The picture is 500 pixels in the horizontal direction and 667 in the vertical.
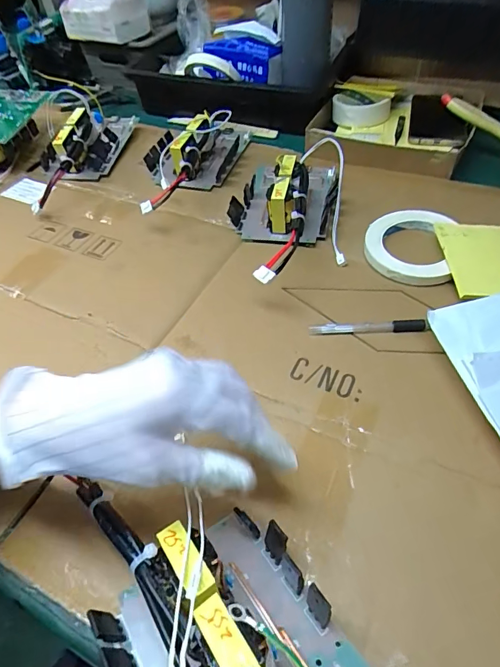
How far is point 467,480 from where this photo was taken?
12.13 inches

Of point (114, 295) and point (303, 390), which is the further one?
point (114, 295)

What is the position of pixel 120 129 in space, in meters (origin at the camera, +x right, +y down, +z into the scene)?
(-0.218, -0.344, 0.701)

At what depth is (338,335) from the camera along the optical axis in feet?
1.330

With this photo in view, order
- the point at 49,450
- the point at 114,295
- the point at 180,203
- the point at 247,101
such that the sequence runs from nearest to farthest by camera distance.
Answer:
the point at 49,450 → the point at 114,295 → the point at 180,203 → the point at 247,101

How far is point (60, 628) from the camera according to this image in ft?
0.909

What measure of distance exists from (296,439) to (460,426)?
13.1 centimetres

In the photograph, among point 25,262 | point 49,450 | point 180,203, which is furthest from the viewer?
point 180,203

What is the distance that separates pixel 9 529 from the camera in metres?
0.310

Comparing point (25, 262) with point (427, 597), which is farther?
point (25, 262)

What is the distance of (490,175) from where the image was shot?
0.604 metres

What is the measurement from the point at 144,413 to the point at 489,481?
0.843 feet

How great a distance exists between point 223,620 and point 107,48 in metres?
0.975

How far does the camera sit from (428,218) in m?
0.493

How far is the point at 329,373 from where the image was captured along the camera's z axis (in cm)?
38.0

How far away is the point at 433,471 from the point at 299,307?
201 mm

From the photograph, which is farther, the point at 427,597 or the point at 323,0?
the point at 323,0

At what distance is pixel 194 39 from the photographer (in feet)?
2.602

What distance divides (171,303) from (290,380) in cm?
16.3

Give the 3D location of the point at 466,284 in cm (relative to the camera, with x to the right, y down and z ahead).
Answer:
(22.5, -5.2, 43.5)

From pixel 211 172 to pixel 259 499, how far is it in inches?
18.65

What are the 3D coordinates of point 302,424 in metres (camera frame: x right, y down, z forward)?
(0.044, 0.076, 0.348)

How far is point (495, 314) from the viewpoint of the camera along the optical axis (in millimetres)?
370
